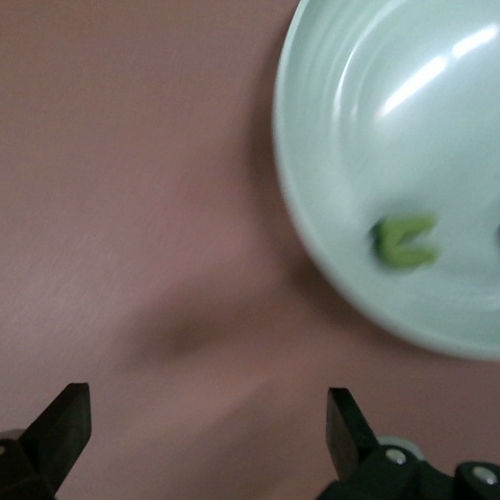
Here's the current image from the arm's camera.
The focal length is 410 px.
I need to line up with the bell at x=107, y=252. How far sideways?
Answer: No bell in view, so I can't say.
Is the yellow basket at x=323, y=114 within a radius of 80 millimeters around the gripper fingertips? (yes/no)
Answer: The camera can't see the yellow basket from here.
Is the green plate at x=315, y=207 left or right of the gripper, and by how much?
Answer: Right by 47 millimeters.
